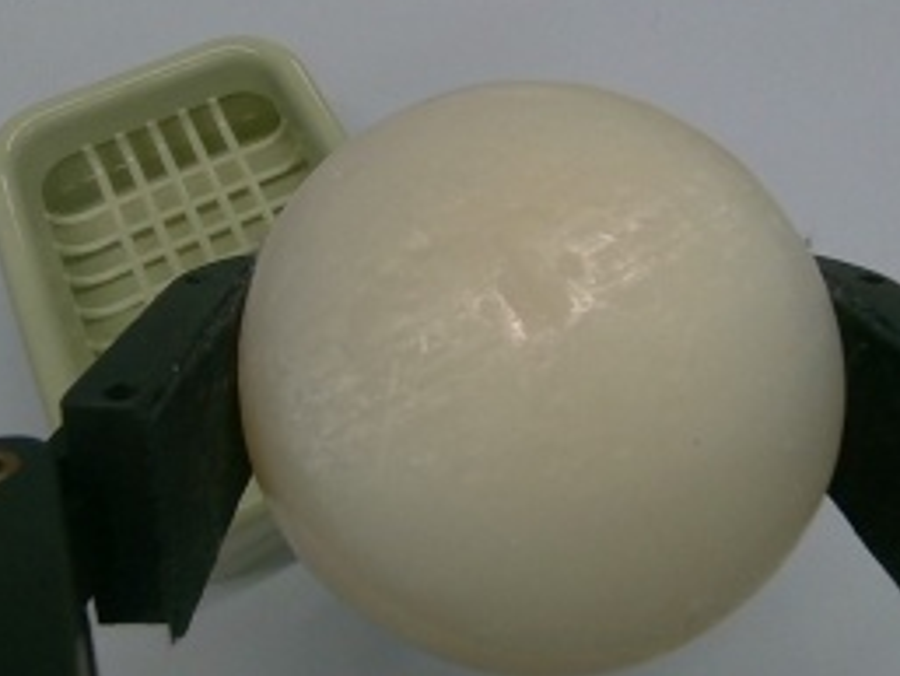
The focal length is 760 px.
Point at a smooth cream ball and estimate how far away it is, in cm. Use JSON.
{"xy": [541, 362], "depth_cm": 6.9}
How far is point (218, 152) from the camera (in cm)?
21.4
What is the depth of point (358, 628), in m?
0.167
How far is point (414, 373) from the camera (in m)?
0.071
